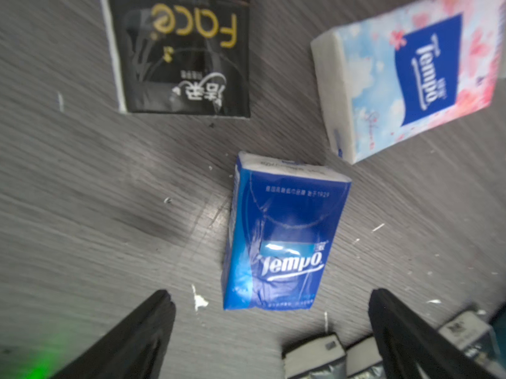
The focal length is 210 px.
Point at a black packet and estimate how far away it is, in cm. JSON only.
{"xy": [184, 55], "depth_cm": 7.2}
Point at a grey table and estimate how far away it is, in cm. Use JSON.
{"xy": [73, 196], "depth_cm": 9.9}
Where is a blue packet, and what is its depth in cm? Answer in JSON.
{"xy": [283, 236], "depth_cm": 9.0}
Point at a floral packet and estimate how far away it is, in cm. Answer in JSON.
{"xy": [411, 82], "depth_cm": 8.5}
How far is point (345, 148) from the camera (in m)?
0.098
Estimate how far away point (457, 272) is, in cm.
18.4
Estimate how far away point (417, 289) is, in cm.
18.0
